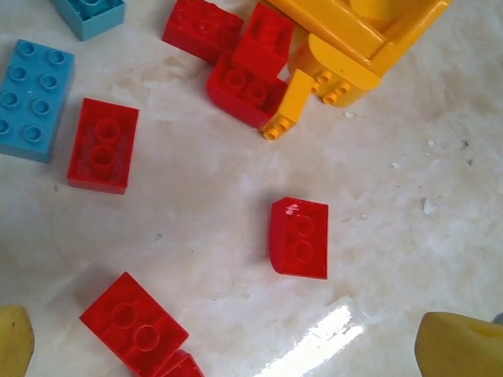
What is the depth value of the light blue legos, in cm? The camera is 21.2 cm from the light blue legos.
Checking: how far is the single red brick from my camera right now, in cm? Roughly 24.0 cm from the viewpoint.
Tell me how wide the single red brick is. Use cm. It's about 3.7 cm across.
